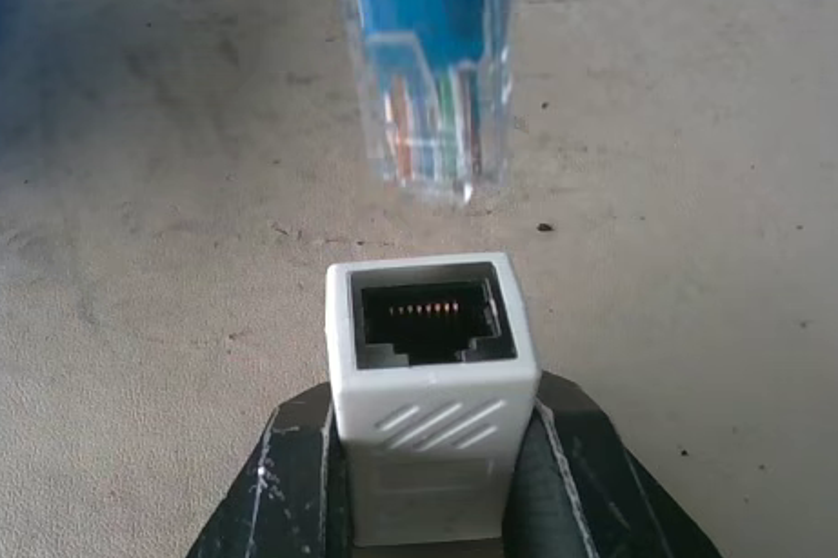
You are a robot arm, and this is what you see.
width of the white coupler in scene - 0.8 in
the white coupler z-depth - 2.8 in
